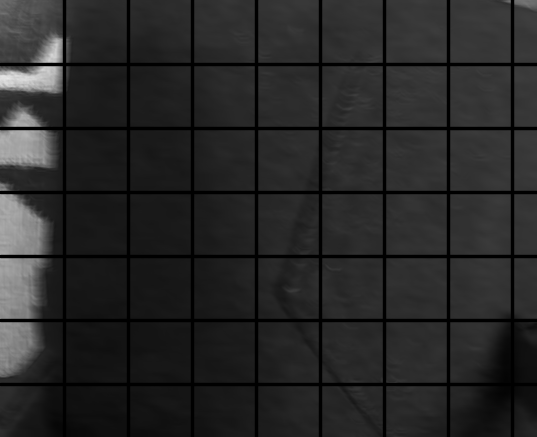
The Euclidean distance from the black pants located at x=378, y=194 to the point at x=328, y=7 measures 46 millimetres.
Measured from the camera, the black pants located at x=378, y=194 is 103 millimetres away.
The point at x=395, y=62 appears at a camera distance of 110 millimetres.
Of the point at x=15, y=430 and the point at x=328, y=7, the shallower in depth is the point at x=15, y=430.
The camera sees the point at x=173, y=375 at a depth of 90 millimetres.
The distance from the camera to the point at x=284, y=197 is 98 millimetres.
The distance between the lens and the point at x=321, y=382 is 94 millimetres.
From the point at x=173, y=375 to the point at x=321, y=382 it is 29 millimetres.
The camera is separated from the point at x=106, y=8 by 95 millimetres.
